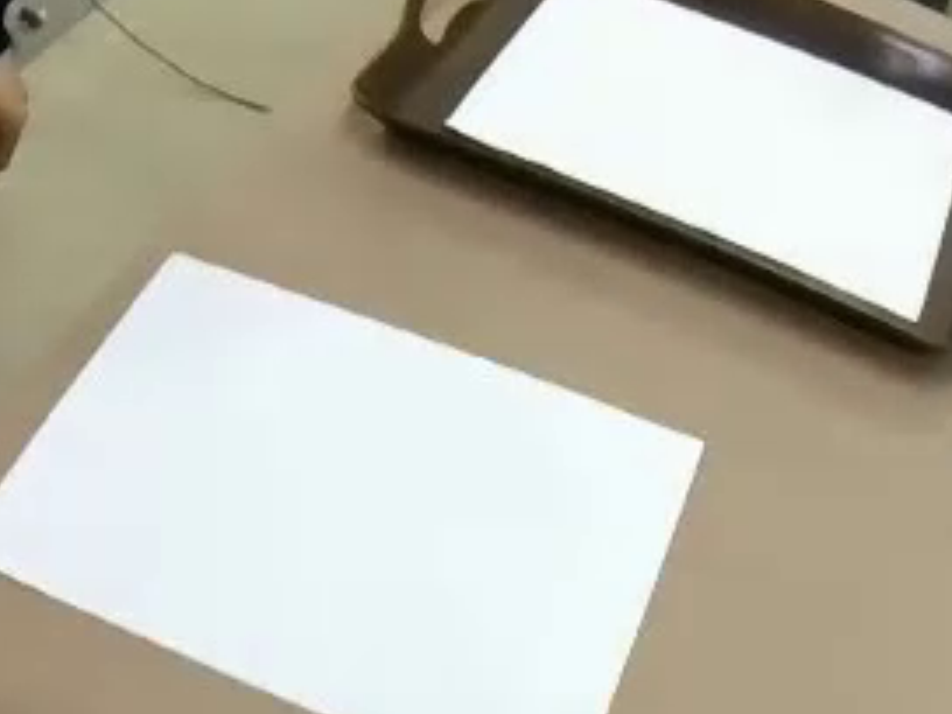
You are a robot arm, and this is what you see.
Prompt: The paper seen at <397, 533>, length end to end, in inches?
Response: 11.8 inches.

